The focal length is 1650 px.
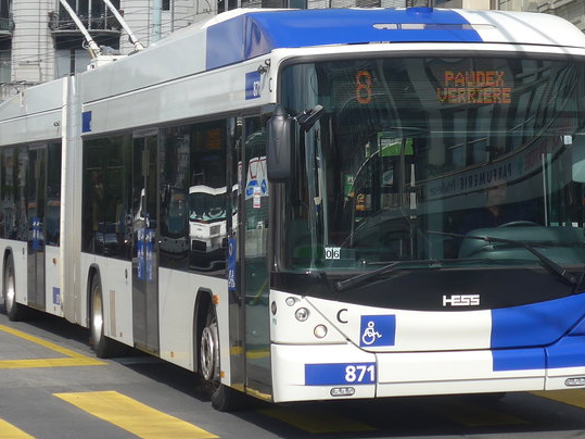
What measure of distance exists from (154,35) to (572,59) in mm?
56773

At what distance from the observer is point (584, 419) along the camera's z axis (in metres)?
11.7

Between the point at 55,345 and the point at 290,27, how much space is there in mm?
8070

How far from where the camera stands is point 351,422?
11792 millimetres

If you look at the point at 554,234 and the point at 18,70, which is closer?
the point at 554,234

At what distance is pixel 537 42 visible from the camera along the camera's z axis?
11.1 metres

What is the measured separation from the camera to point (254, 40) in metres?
11.3

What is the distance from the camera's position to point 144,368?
15.6 meters

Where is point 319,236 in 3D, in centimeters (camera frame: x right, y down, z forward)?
(17, 11, 1052)

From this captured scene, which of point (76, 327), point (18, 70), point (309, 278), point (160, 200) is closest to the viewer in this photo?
point (309, 278)

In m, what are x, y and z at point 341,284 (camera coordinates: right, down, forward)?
(0.31, 0.41, 10.48)

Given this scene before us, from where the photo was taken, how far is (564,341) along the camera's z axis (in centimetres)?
1087

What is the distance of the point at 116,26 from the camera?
235ft

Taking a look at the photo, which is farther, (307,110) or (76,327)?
(76,327)

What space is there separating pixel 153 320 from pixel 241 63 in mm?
3293

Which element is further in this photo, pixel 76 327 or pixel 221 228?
pixel 76 327

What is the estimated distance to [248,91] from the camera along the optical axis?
1143 cm

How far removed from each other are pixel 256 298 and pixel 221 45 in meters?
2.19

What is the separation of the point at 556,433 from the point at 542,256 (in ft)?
4.06

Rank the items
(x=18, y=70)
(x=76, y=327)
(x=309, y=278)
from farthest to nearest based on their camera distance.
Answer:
1. (x=18, y=70)
2. (x=76, y=327)
3. (x=309, y=278)

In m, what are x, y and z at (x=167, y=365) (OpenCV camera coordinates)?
(-1.18, 1.38, 15.83)

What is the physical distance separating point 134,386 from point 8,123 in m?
7.72

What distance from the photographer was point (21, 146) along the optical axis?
2028cm
